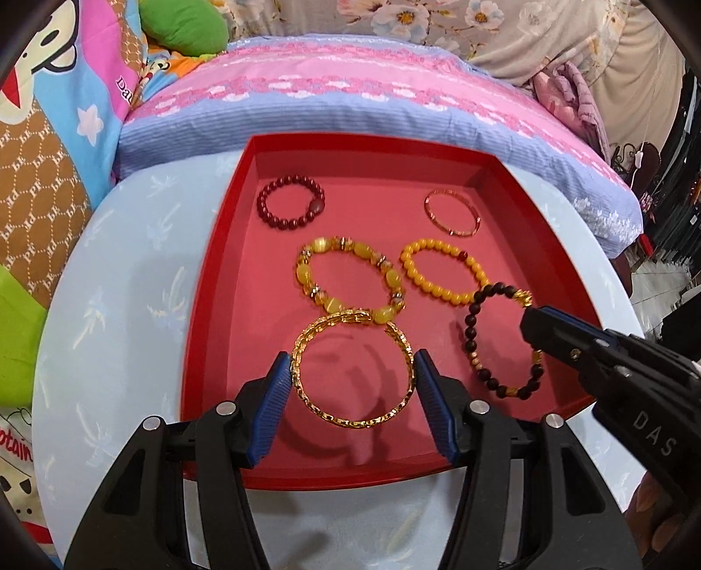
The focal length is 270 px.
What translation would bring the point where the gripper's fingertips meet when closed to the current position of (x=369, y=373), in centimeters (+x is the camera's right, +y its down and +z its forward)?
(1.1, 1.6, 1.7)

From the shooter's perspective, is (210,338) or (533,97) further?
(533,97)

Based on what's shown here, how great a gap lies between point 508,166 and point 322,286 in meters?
0.343

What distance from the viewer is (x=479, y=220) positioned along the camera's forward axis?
228 millimetres

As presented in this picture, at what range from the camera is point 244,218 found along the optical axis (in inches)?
7.52

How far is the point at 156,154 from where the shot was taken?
274 millimetres

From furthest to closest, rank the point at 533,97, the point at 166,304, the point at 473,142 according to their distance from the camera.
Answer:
the point at 533,97
the point at 473,142
the point at 166,304

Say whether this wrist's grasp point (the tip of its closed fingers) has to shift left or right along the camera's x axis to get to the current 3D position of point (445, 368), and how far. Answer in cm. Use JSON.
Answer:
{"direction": "right", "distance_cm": 5.9}

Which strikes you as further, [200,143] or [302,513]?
[200,143]

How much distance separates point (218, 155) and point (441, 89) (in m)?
0.441

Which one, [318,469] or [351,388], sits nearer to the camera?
[318,469]

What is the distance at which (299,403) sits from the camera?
13.4 cm

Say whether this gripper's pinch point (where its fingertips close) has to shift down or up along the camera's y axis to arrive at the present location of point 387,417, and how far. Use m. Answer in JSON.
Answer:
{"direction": "down", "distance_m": 0.025}

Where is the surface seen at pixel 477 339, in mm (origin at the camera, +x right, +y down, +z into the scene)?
(86, 37, 166)

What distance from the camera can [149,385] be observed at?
0.126 meters

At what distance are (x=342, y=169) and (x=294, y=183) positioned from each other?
4.6cm

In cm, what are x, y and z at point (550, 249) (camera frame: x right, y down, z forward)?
(16.1, -2.8, 17.3)

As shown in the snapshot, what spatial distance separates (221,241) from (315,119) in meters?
0.242

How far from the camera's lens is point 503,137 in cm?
32.9

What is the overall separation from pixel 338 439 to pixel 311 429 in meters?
0.015

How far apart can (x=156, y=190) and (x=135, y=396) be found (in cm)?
21.5

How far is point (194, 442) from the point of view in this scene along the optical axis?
61 millimetres

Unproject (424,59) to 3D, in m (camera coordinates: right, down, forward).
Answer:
(0.244, -0.738, 0.631)

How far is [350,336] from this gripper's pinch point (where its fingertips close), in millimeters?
29

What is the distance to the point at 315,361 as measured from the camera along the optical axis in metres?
0.149

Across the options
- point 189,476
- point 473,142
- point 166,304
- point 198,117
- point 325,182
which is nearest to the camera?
point 189,476

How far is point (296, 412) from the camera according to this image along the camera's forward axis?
131 millimetres
